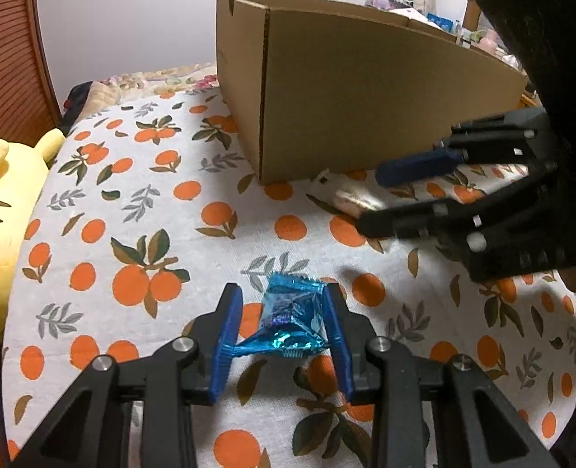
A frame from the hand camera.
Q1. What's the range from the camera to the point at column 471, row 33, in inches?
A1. 45.9

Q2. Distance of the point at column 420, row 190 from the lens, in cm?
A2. 21.3

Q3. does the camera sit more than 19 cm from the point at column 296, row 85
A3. No

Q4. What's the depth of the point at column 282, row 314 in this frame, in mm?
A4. 109

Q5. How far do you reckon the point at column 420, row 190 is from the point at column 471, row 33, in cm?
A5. 194.5

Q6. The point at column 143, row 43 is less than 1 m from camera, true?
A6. No

